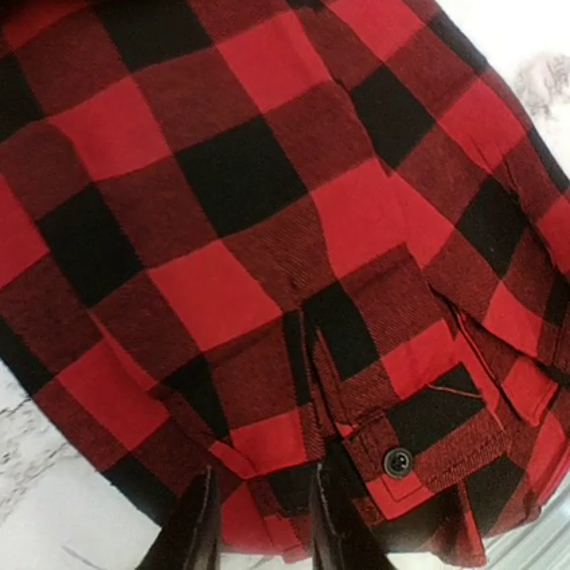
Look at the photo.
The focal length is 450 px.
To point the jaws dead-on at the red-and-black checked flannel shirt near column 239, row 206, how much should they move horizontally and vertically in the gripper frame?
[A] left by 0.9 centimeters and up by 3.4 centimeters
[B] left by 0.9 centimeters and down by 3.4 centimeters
[A]
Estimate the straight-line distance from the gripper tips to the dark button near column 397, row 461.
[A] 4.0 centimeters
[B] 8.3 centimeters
[B]
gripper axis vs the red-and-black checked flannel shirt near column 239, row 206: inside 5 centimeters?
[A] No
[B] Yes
[B]
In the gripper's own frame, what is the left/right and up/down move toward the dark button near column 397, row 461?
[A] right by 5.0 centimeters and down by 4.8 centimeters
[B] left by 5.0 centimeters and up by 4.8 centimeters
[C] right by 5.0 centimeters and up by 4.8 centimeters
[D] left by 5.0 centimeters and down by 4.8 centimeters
[A]
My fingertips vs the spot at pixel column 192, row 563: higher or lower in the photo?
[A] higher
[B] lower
[A]
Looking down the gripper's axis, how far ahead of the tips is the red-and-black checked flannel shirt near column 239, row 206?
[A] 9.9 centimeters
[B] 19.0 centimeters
[A]
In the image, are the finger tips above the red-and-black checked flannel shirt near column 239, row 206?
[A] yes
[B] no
[B]
